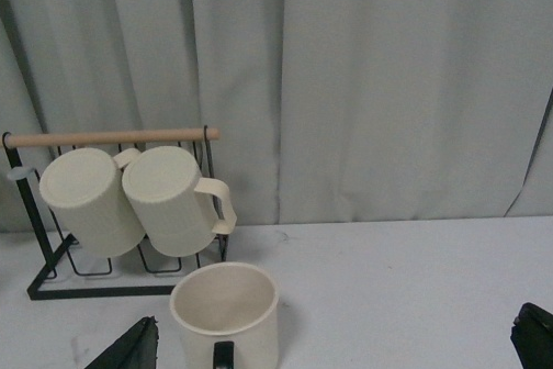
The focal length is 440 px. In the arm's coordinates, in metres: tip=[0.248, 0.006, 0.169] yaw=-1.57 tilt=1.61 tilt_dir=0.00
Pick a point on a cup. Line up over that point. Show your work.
Cup: at (224, 303)
Spot straight below the gripper: below the image
Error right in the image ~ -0.072 m
Error up in the image ~ 0.272 m
Image right, in the arm's axes = (cos(yaw), sin(yaw)) = (cos(-1.57), sin(-1.57)) = (0.001, -1.000)
Image up, in the arm's axes = (-sin(yaw), cos(yaw)) = (1.000, 0.001)
Move = error right * image right + error up * image up = -0.072 * (0.001, -1.000) + 0.272 * (1.000, 0.001) = (0.272, 0.072) m
New position = tip + move = (0.248, 0.006) + (0.272, 0.072) = (0.520, 0.078) m
Length of the move = sqrt(0.272**2 + 0.072**2) = 0.281 m
Lined up already (within 0.02 m)? 0.281 >= 0.02, so no
